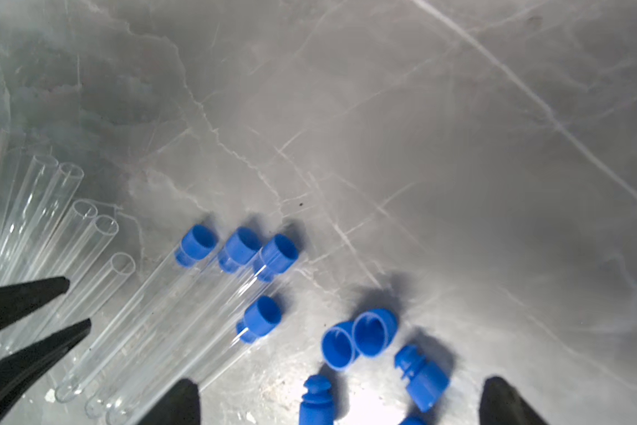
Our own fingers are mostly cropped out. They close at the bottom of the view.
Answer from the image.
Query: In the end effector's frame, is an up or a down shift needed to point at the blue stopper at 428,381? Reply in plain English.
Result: To aim directly at the blue stopper at 428,381, the end effector must shift, in its own frame, down.
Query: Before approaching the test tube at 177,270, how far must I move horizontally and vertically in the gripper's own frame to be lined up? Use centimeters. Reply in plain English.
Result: To line the gripper up with the test tube at 177,270 in its own frame, it should move 9.0 centimeters left and 4.9 centimeters down.
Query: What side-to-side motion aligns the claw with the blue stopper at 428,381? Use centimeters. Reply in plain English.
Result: The side offset from the fingertips to the blue stopper at 428,381 works out to 3.7 centimeters right.
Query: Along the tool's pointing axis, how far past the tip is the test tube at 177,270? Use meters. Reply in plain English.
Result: Ignoring sideways offset, the test tube at 177,270 is ahead of the fingertips along the approach axis by 0.110 meters.
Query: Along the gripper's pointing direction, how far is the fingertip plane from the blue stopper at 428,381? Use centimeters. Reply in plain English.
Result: Along where the gripper points, the separation between its tips and the blue stopper at 428,381 is 3.3 centimeters.
